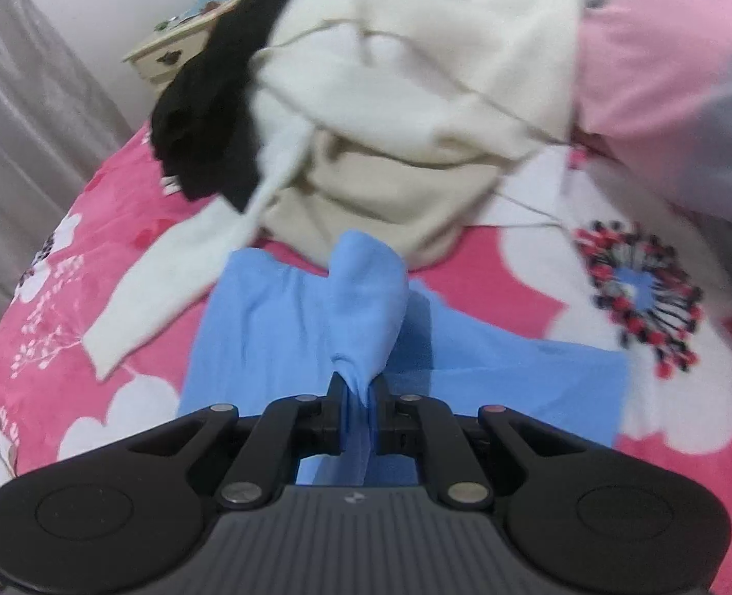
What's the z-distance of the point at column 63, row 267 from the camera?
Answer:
413 millimeters
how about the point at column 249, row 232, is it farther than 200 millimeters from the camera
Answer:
Yep
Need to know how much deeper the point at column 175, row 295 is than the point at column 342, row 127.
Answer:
45 millimeters
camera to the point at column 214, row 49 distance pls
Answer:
308 millimeters
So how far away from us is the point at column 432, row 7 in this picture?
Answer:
256 millimeters
